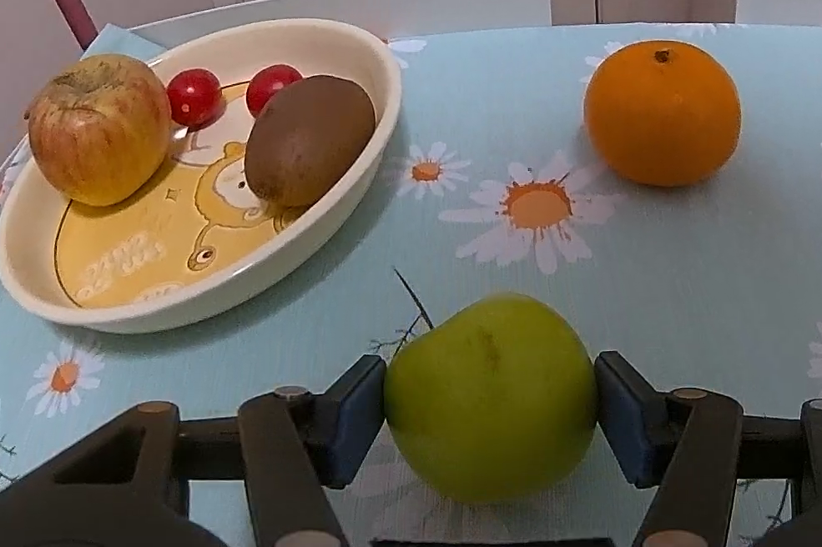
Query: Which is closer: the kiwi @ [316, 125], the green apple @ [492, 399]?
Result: green apple
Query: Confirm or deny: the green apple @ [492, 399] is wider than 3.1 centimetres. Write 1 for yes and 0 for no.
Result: 1
